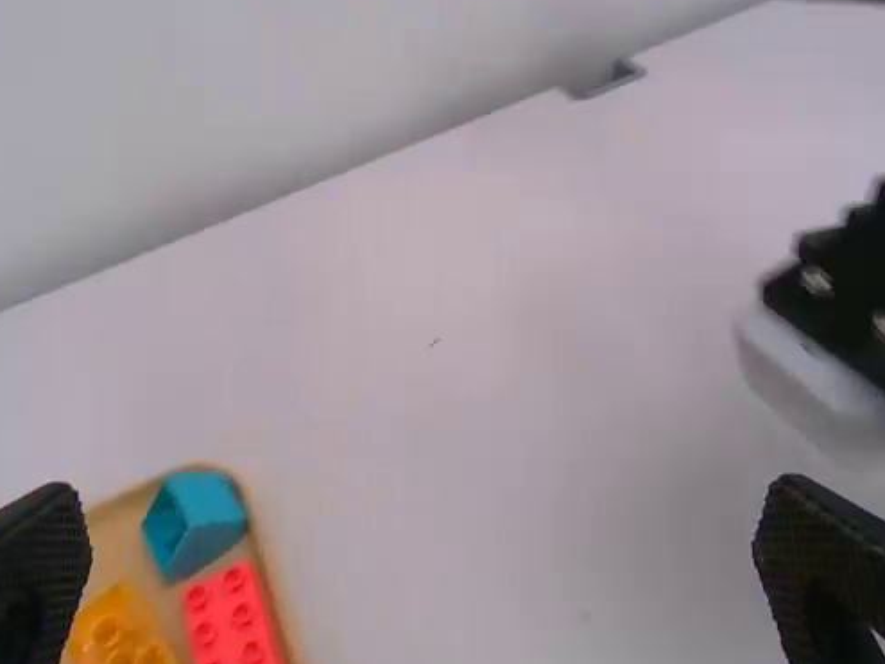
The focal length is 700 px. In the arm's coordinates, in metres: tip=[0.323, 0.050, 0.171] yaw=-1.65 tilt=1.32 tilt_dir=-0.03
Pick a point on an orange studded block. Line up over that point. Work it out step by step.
Orange studded block: at (120, 639)
Spot straight below the gripper: below the picture
Error right in the picture ≈ -0.157 m
Error up in the picture ≈ 0.063 m
Picture right, in the arm's axes = (cos(yaw), sin(yaw)) = (cos(-1.65), sin(-1.65)) = (-0.079, -0.997)
Picture up, in the arm's axes = (-sin(yaw), cos(yaw)) = (0.997, -0.079)
Move = error right × picture right + error up × picture up = -0.157 × (-0.079, -0.997) + 0.063 × (0.997, -0.079) = (0.075, 0.152) m
Target = tip + move = (0.323, 0.050) + (0.075, 0.152) = (0.398, 0.202) m
Distance to move = √(0.075² + 0.152²) = 0.169 m
Already lined up (within 0.02 m)? 0.169 ≥ 0.02, so no
